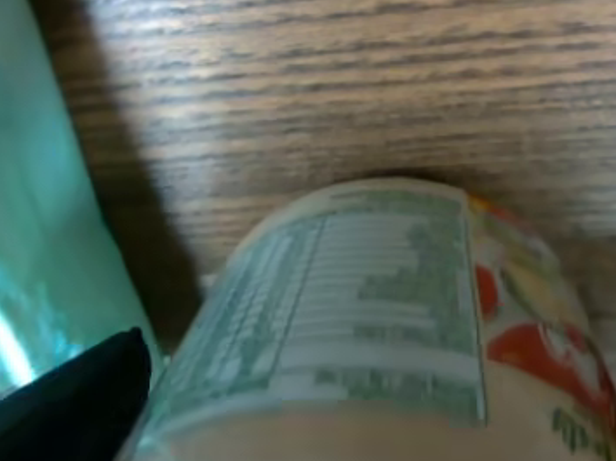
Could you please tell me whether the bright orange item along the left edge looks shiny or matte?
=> It's shiny, but blue-green, not orange.
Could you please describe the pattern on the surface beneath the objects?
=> It has a brown wood-grain pattern with darker streaks running across it.
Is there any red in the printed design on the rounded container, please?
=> Yes, there is.
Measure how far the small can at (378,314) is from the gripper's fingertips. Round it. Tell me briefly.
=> approx 3 centimetres
